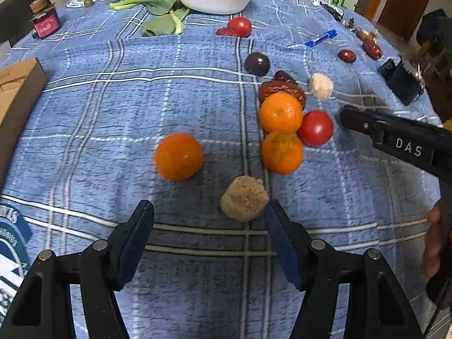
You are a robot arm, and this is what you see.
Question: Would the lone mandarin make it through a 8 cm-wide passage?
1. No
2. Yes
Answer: 2. Yes

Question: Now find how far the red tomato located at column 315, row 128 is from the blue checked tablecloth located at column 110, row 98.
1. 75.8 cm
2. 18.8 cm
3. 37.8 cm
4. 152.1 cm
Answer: 2. 18.8 cm

